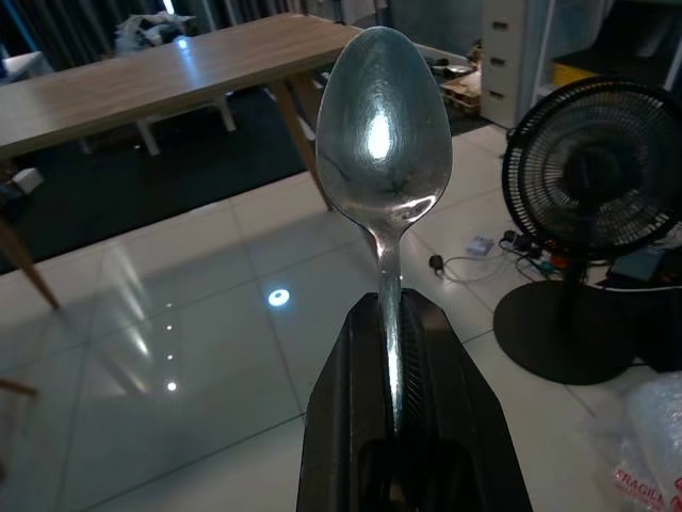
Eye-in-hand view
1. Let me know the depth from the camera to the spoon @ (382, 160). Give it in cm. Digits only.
11.9
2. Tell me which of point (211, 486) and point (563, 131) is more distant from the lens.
point (211, 486)
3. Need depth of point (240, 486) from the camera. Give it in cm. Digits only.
85.3
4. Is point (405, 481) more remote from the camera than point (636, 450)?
No
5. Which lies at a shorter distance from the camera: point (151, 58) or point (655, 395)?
point (655, 395)
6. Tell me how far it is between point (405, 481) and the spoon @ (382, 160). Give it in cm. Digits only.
8.0
